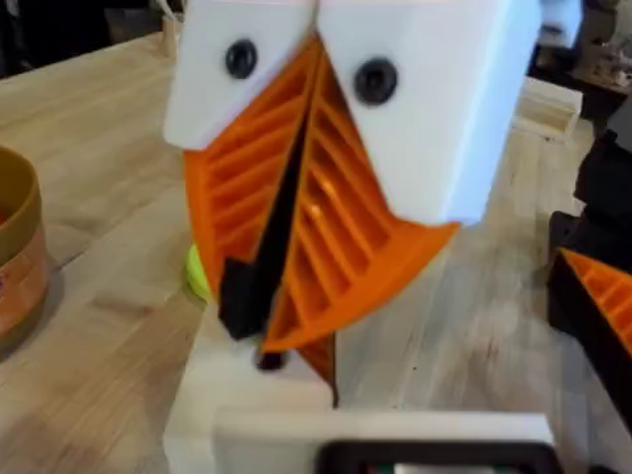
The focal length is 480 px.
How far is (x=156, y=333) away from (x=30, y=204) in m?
0.118

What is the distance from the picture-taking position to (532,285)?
0.460m

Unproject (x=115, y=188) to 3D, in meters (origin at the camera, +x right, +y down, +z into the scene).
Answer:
(-0.197, -0.047, 0.478)

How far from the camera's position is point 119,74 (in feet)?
2.290

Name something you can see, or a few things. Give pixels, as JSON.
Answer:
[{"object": "small black screw", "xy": [252, 306]}, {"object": "white holder", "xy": [241, 403]}]

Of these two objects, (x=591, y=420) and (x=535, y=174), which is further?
(x=535, y=174)

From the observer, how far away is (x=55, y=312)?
0.349 m

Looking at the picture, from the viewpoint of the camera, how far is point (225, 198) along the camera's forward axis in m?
0.139

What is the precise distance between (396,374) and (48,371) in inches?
9.25

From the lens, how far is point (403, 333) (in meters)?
0.384

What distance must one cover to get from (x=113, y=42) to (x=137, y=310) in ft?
7.239

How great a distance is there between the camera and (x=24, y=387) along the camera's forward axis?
0.300 m

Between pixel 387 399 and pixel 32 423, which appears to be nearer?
pixel 32 423

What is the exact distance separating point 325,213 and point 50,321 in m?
0.296

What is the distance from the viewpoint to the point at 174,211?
465 mm

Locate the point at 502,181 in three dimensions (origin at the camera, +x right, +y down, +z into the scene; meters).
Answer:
(0.245, -0.073, 0.623)

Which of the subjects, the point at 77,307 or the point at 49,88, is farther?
the point at 49,88

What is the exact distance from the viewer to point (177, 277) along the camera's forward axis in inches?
15.53
